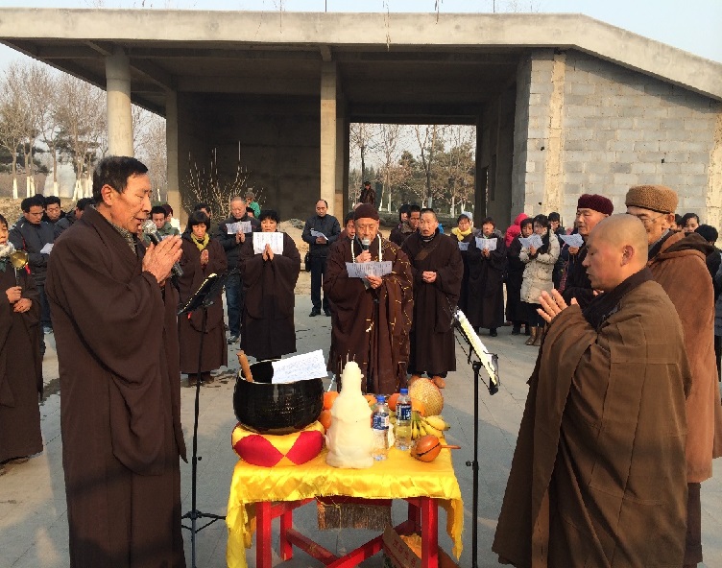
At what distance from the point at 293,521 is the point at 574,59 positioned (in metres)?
13.0

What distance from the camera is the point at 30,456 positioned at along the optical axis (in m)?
4.72

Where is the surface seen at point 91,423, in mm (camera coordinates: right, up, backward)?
(-1210, -628, -2572)

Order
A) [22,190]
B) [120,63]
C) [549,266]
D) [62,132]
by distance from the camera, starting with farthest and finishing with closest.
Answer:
[22,190] → [62,132] → [120,63] → [549,266]

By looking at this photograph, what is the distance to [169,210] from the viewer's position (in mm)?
8812

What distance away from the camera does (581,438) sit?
227 cm

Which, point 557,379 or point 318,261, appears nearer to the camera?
point 557,379

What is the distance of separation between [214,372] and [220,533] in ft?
13.0

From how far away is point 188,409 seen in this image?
19.6ft

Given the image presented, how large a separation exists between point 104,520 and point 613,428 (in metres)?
2.22

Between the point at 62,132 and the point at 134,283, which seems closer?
the point at 134,283

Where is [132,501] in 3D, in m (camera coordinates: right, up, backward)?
(-1.07, -1.01, -2.67)

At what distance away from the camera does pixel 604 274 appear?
91.1 inches

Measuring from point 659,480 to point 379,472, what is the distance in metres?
1.13

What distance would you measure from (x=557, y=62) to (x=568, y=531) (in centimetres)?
1333

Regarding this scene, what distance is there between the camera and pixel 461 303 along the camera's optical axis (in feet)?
32.8

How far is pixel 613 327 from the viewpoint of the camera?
2141 mm

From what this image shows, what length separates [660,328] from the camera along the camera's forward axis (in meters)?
2.08

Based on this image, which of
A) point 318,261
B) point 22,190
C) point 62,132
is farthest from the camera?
point 22,190

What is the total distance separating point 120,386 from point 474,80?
18320 millimetres

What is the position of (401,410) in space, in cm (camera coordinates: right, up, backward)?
(21, -66, -300)

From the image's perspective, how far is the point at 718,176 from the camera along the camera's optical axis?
13555 millimetres
